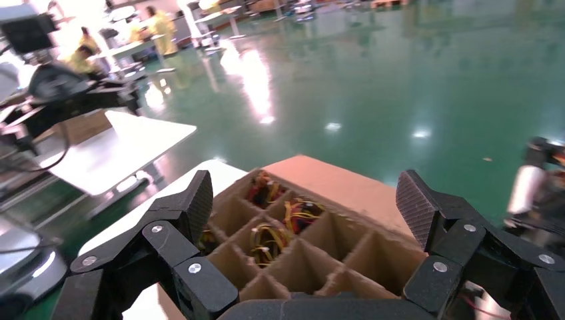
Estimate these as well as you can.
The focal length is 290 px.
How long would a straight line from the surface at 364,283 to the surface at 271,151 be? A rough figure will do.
Around 233 centimeters.
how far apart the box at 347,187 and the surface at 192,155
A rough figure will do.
Just about 262 centimeters.
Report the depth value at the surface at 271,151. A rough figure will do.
Roughly 270 centimeters.
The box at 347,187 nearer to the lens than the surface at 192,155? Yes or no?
Yes
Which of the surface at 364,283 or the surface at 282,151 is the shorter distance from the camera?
Pretty sure it's the surface at 364,283.
